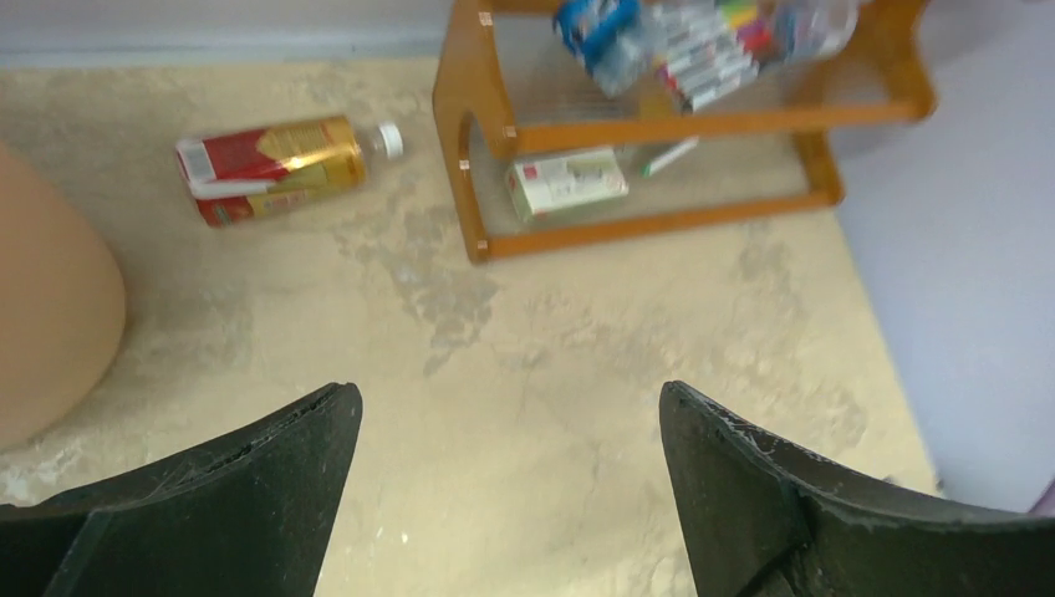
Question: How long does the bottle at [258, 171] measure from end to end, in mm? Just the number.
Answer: 180

